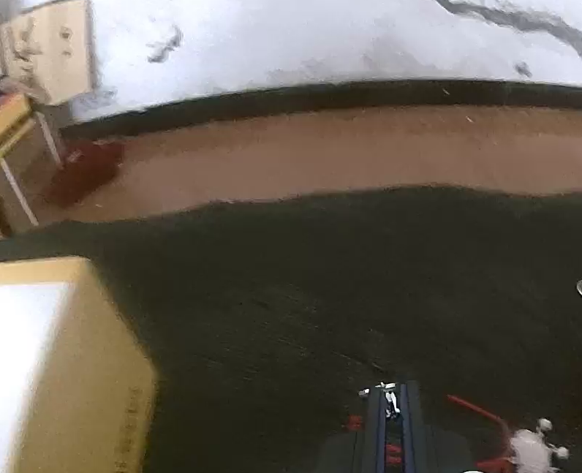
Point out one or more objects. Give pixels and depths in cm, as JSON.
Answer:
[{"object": "yellow box", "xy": [121, 398], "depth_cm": 23.5}]

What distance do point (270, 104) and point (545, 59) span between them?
991 mm

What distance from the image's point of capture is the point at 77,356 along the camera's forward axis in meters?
0.20

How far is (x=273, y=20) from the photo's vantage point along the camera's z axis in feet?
4.42

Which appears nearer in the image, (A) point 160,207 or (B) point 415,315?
(B) point 415,315

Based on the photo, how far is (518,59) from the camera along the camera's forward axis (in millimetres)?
1344

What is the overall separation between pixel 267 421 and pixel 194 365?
2.68 inches

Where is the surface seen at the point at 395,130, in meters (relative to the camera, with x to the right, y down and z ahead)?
(0.323, -0.345, 1.387)

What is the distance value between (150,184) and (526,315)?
1.25 metres

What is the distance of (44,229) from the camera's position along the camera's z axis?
459mm

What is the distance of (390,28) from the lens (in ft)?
4.39

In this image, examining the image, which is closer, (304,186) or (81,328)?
(81,328)

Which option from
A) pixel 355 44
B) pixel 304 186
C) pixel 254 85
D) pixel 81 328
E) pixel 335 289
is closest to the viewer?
pixel 81 328

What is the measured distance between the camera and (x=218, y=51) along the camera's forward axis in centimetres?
142.4

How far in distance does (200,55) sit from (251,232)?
124.8 centimetres

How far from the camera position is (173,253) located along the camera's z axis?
0.38m

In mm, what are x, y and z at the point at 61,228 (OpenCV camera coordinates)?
(-256, -15, 451)

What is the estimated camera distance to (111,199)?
1.33 m
